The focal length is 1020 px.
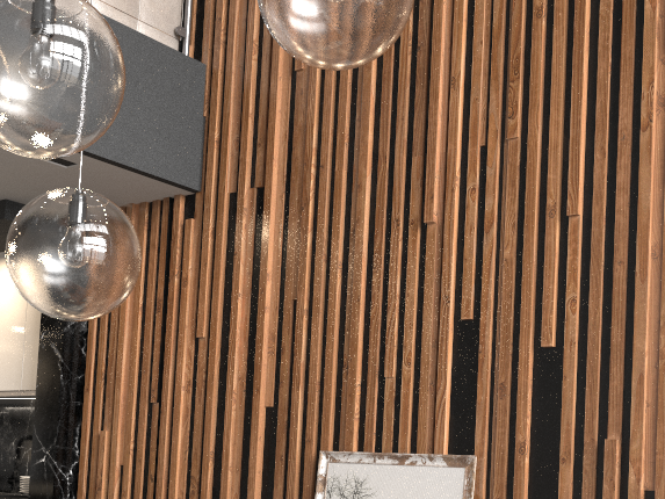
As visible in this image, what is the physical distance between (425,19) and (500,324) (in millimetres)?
1295

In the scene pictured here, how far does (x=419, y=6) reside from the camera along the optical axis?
423cm

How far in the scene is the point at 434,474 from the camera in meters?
3.68

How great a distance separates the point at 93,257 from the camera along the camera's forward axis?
1765 millimetres

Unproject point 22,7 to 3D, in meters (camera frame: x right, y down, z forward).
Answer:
(-0.41, -0.31, 1.41)

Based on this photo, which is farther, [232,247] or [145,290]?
[145,290]

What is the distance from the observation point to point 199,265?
4.77 meters

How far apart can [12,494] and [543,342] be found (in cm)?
377

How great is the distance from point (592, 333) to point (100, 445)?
258cm

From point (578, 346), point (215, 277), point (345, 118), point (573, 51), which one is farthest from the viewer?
point (215, 277)

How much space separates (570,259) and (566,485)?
2.58 feet

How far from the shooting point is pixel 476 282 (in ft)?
12.5

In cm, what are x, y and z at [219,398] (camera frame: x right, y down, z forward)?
(-51, 67, 452)

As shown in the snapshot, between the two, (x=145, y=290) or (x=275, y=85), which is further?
(x=145, y=290)

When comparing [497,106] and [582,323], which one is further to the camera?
[497,106]

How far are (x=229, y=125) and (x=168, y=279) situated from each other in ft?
2.52

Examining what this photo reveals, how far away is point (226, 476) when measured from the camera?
4350 millimetres

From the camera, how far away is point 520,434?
352cm

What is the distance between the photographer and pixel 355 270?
414 centimetres

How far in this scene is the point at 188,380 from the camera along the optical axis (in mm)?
4653

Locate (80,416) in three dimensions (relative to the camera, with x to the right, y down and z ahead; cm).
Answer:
(-128, 84, 510)

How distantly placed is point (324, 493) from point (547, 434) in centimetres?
98

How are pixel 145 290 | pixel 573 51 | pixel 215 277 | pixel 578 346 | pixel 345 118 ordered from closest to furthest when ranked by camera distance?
pixel 578 346 < pixel 573 51 < pixel 345 118 < pixel 215 277 < pixel 145 290
